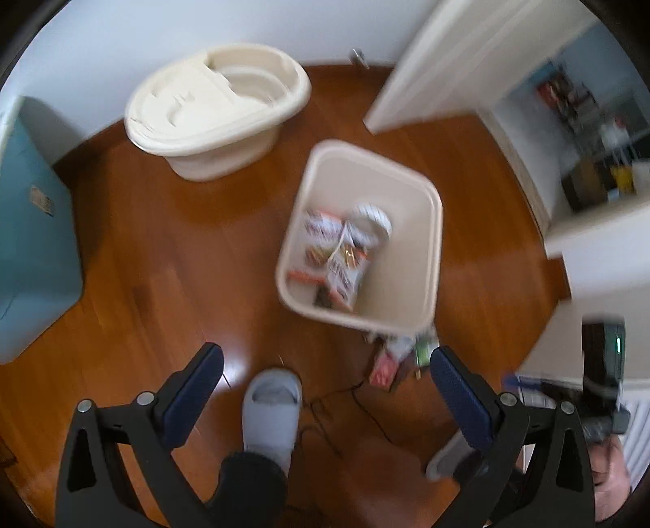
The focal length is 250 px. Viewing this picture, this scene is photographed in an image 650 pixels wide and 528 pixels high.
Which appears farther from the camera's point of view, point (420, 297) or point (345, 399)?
point (345, 399)

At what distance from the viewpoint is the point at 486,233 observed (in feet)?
2.405

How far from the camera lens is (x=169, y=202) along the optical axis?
480 millimetres

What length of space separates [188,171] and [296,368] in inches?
18.69

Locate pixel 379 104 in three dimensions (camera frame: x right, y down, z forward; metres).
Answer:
(0.150, -0.444, 0.549)

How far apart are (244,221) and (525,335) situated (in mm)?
1059

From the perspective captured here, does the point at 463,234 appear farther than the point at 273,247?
Yes

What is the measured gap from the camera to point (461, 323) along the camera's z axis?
2.099 ft

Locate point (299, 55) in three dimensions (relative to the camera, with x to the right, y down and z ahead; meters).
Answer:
(-0.067, -0.610, 0.512)

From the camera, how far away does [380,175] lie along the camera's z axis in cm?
34.6

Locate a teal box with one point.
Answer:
(27,227)

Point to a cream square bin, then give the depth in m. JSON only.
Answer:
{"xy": [422, 260], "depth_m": 0.344}

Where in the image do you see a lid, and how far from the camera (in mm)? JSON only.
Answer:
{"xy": [215, 110], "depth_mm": 341}

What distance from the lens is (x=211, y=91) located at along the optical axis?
346 millimetres

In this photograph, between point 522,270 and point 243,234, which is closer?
point 243,234

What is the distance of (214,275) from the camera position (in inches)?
19.16

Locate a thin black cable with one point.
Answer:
(358,404)

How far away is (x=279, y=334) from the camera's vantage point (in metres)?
0.505

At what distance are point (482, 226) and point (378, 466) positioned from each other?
81.7cm

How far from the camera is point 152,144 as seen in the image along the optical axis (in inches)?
11.97

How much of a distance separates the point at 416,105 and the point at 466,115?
1.728 feet

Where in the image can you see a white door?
(460, 53)
